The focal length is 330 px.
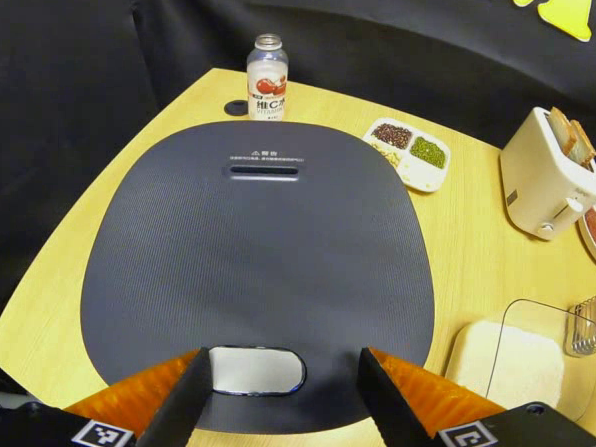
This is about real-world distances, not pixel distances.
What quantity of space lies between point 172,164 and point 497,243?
0.441 metres

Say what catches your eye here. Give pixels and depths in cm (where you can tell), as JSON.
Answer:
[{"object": "chopstick holder", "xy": [590, 328]}, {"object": "small bottle", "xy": [267, 77], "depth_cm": 39.6}, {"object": "white toaster", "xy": [548, 173], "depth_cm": 34.2}, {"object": "wooden table", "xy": [488, 263], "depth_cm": 38.7}, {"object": "pale lid button", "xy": [256, 371], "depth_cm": 13.3}]

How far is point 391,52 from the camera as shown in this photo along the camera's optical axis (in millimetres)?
554

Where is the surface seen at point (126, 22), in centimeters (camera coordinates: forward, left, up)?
(52.9, 40.5, 54.4)

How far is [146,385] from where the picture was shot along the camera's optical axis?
99 millimetres

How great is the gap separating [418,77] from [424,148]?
0.760 ft

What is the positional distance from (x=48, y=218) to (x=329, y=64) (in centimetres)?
87.3

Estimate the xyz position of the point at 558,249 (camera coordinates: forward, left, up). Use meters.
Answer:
(0.416, -0.451, -0.049)

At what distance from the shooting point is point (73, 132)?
0.633 m

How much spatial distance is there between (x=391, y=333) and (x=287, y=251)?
0.245 ft

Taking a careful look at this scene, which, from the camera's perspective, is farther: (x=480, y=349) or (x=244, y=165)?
(x=480, y=349)

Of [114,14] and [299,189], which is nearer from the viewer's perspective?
[299,189]

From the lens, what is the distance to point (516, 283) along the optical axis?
371 millimetres

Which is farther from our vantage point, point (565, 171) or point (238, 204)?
point (565, 171)

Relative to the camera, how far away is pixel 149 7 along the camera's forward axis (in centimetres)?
53.6

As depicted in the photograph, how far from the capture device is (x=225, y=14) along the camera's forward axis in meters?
0.545

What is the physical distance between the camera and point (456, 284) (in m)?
0.363

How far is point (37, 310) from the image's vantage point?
0.286 m
